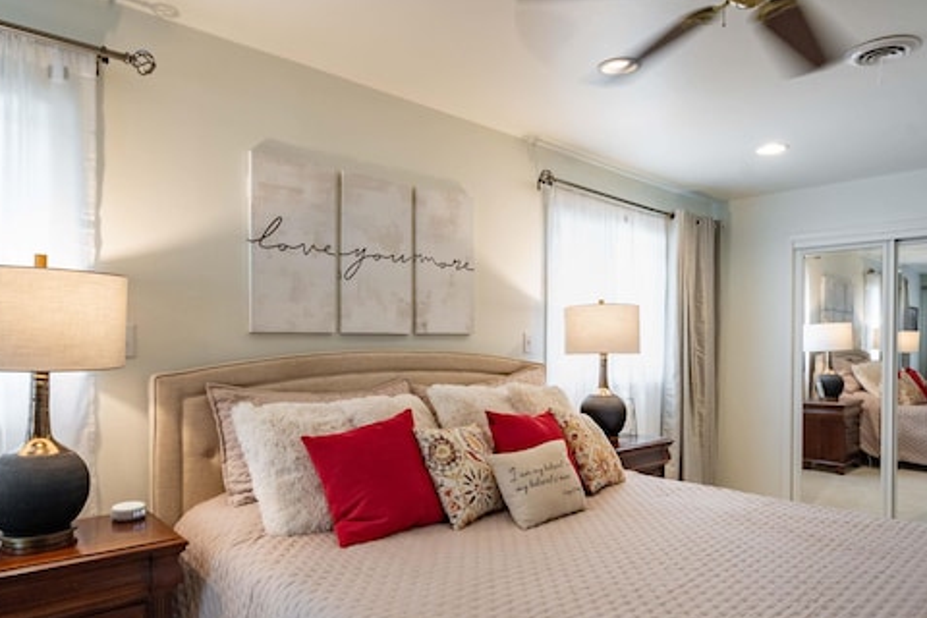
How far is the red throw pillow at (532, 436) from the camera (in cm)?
227.7
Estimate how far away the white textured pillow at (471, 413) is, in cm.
246.7
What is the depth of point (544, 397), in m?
2.658
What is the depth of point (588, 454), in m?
2.459
